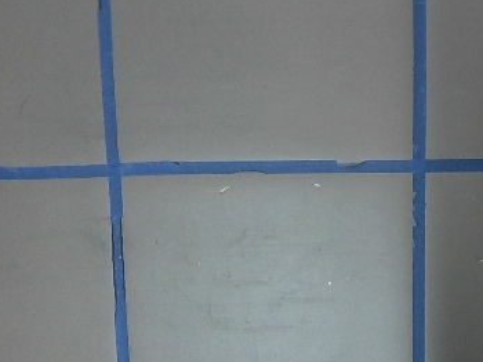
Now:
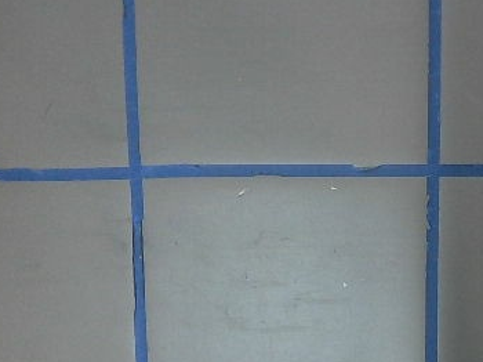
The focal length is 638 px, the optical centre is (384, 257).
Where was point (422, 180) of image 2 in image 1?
[408, 176]
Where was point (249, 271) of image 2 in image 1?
[231, 270]
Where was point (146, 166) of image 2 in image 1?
[125, 163]
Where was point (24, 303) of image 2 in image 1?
[2, 304]
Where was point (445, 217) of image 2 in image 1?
[431, 214]
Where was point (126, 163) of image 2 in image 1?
[103, 161]
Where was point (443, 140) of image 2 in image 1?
[429, 135]
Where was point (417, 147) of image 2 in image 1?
[402, 142]
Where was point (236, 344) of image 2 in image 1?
[220, 345]
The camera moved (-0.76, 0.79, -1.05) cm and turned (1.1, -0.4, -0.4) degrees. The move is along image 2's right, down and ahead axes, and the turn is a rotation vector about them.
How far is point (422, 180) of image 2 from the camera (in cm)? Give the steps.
Match in image 1: (408, 176)
Lens distortion: small
Corrected for the turn = (408, 176) rotated by (-1.1, 0.4, 0.4) degrees = (413, 189)
Shift in x = 413 - 422 = -9 px, too small to triangulate
Depth by eye ≈ 50.4 cm
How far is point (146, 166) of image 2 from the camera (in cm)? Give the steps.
Match in image 1: (125, 163)
Lens distortion: small
Corrected for the turn = (125, 163) rotated by (-1.1, 0.4, 0.4) degrees = (131, 174)
Shift in x = 131 - 146 = -15 px
Pixels from centre = 131 - 384 = -253 px
Depth = (focal length × move right - pixels from centre × move ahead) / shift = (638 × (-0.76) - (-253) × (-1.05)) / (-15) = (-484.88 - 265.65) / (-15) = -750.53 / (-15) = 50.0 cm
